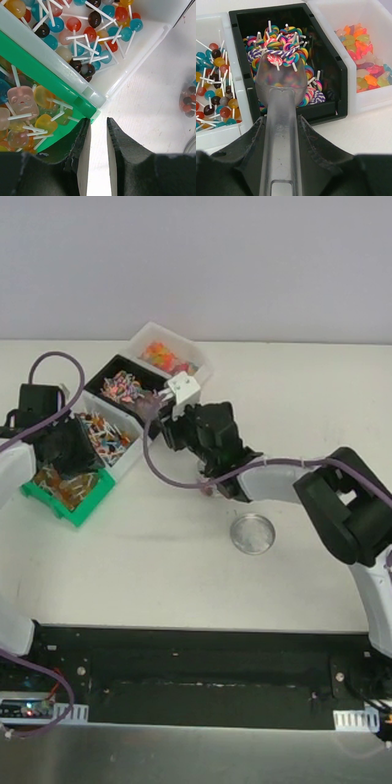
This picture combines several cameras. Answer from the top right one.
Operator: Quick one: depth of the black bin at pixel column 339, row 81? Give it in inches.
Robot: 8.5
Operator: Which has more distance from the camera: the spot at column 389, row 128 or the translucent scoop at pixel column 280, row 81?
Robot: spot at column 389, row 128
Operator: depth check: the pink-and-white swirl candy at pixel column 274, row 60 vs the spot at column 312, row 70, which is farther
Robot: spot at column 312, row 70
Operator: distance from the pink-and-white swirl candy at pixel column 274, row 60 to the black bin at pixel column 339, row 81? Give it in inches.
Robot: 3.3
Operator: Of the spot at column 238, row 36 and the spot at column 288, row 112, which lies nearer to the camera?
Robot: spot at column 288, row 112
